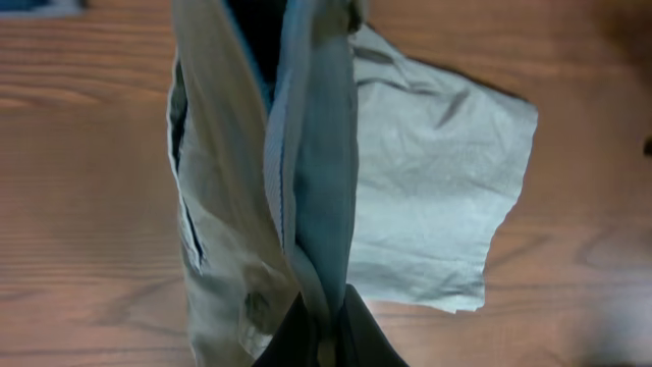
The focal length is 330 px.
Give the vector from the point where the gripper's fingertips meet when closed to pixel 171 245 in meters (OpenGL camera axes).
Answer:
(-0.161, -0.029, -0.245)

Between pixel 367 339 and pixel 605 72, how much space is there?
1.543 feet

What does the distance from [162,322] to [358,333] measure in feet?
1.175

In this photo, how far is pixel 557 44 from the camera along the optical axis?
0.365 metres

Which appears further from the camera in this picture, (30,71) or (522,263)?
(522,263)

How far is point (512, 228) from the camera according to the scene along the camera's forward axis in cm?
38.7

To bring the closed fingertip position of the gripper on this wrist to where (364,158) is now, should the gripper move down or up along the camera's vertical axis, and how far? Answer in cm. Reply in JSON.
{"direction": "up", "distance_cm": 6.1}

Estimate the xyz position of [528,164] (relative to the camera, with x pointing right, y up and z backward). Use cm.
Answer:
(23.0, 2.2, -37.9)

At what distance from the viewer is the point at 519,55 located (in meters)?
0.361

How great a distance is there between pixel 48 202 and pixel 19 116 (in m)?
0.084

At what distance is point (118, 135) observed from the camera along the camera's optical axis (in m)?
0.322

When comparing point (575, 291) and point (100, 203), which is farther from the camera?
point (575, 291)

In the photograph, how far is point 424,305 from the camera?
1.260 ft

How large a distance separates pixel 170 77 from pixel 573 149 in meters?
0.450

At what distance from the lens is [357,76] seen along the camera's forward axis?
1.117 ft

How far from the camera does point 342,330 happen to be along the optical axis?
0.069m

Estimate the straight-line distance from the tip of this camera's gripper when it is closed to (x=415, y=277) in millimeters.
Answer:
310

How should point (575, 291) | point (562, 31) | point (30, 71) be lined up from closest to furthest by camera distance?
point (30, 71)
point (562, 31)
point (575, 291)

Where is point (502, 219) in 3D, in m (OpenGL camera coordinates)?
(0.203, -0.041, -0.383)

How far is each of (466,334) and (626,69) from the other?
36.2cm

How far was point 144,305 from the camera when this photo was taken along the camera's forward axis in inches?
13.54

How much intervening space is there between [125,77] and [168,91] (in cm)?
4.1

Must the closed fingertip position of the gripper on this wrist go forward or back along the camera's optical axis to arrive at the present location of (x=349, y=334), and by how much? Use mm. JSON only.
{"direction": "back", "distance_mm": 31}

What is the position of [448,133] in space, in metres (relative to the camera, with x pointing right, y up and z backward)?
(0.132, 0.056, -0.362)

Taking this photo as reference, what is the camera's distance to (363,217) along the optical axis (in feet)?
1.176

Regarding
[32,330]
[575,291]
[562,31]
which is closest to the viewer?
[32,330]

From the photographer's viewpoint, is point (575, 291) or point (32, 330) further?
point (575, 291)
